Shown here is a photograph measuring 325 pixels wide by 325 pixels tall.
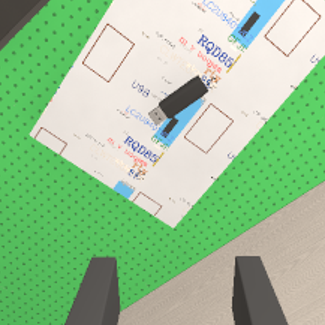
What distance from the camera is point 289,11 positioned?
0.323 m

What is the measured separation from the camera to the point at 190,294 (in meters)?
1.011

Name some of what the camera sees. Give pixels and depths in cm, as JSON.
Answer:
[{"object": "block", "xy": [3, 11], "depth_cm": 32.6}, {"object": "book", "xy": [177, 36], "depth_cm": 33.1}, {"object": "plug", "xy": [179, 100], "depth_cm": 33.9}]

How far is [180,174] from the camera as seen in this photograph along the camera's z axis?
14.74 inches

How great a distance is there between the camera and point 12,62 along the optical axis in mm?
370

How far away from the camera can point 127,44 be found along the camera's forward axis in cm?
33.4

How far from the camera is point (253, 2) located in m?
0.321
